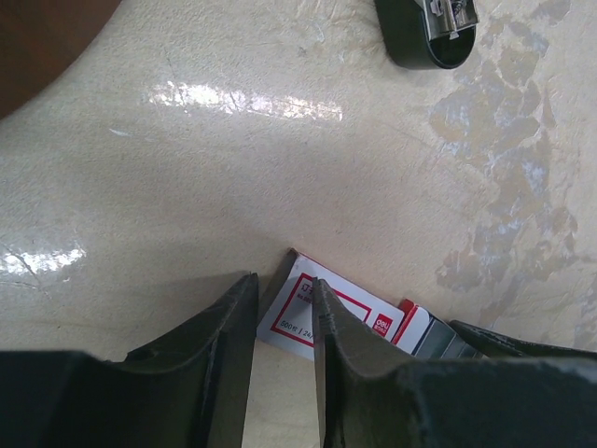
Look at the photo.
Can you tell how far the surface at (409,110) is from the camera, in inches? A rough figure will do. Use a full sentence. Seen from the camera, the surface at (409,110) lies at a depth of 7 in.
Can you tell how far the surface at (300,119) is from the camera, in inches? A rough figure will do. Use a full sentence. Seen from the camera, the surface at (300,119) lies at a depth of 6 in.
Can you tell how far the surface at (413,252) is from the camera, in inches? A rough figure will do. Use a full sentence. Seen from the camera, the surface at (413,252) lies at a depth of 7 in.
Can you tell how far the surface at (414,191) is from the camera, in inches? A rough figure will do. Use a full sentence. Seen from the camera, the surface at (414,191) lies at a depth of 7 in.
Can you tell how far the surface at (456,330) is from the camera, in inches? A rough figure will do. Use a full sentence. Seen from the camera, the surface at (456,330) lies at a depth of 8 in.
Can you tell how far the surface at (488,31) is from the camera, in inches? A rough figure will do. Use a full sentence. Seen from the camera, the surface at (488,31) lies at a depth of 7 in.
